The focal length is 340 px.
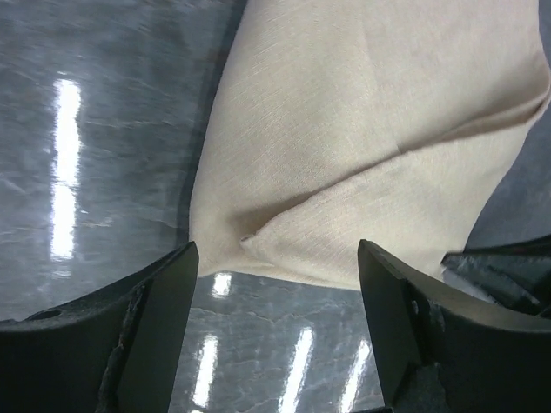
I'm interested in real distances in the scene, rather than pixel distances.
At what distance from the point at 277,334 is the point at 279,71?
193 millimetres

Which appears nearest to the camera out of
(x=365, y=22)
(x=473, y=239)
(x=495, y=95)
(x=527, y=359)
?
(x=527, y=359)

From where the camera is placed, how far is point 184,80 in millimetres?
185

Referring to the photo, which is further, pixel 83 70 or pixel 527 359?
pixel 83 70

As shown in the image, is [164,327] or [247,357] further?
[247,357]

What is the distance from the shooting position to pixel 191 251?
0.459 ft

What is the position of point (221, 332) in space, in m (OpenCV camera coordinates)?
(-0.039, 0.092, 0.248)

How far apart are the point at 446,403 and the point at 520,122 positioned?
0.273m

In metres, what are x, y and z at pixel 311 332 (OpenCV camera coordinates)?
(0.030, 0.105, 0.282)

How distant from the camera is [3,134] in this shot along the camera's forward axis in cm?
16.3

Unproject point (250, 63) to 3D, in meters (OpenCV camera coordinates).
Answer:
(-0.014, -0.079, 0.189)

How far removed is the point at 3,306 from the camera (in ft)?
0.614

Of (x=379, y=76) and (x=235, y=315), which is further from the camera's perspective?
(x=235, y=315)

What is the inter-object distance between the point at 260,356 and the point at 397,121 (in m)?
0.207

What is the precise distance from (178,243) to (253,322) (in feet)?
0.288

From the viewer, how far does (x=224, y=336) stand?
9.83 inches

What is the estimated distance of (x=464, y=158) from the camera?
0.261 m

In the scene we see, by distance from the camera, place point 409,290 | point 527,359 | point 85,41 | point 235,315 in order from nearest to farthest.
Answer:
point 527,359 → point 409,290 → point 85,41 → point 235,315

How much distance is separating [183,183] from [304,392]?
0.222 meters

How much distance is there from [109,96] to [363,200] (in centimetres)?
17.0

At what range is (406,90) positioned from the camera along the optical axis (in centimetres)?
23.7

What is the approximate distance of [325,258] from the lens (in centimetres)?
23.6

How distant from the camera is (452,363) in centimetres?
6.8
